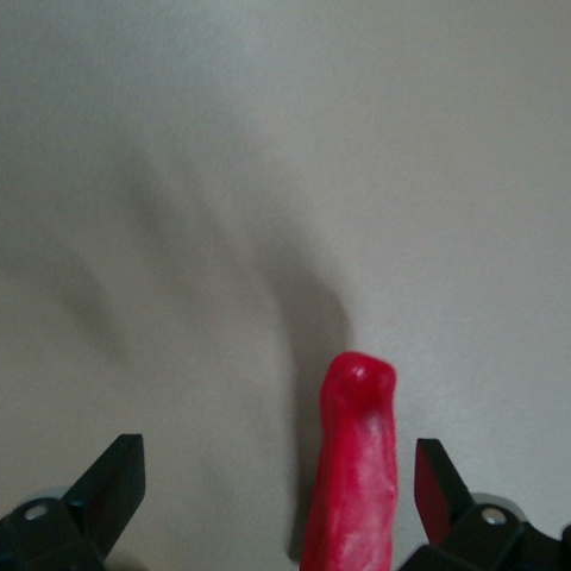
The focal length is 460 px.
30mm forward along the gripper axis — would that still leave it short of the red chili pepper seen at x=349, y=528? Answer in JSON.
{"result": false}
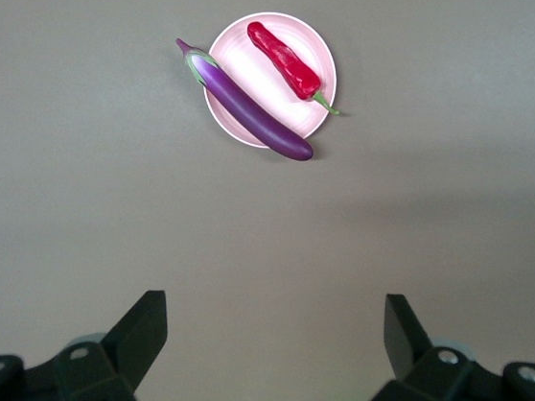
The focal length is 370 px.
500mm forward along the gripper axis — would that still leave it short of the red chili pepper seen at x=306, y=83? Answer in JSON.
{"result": false}
